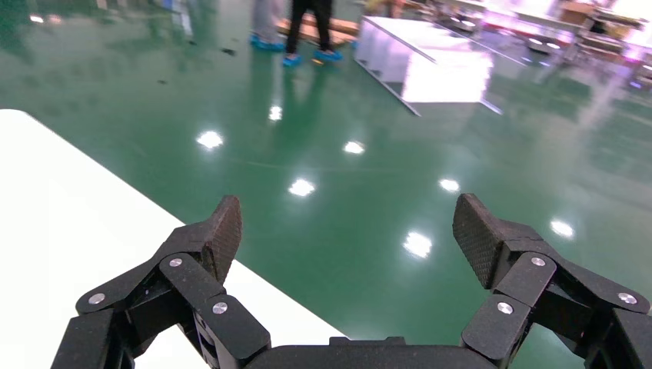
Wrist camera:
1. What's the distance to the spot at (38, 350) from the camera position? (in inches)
17.2 in
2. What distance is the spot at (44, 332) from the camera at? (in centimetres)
45.4 cm
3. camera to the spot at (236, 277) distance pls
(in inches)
21.5 in
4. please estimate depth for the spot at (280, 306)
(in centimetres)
51.6 cm
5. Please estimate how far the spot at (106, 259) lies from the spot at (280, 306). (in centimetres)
30.0 cm
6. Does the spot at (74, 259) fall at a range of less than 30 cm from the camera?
no
